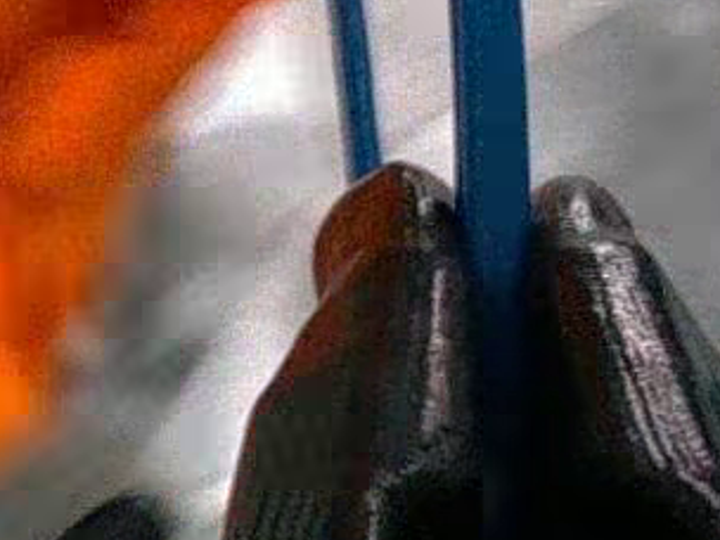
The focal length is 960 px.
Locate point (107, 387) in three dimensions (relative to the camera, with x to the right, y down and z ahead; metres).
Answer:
(-0.185, 0.087, 0.722)

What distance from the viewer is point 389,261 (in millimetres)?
74

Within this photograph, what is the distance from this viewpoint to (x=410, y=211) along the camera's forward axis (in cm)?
8.0

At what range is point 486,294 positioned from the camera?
79 millimetres

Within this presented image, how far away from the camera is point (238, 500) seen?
0.064 metres

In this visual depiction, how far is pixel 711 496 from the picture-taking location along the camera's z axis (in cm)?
5.9

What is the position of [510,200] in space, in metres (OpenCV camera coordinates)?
(0.013, -0.006, 0.080)

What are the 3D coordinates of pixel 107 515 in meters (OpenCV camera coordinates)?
(-0.176, 0.171, 0.689)

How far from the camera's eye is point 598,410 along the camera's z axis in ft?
0.209

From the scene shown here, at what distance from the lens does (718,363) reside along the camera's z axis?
0.070 m

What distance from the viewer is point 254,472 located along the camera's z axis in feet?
0.212

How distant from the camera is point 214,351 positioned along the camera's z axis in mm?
729
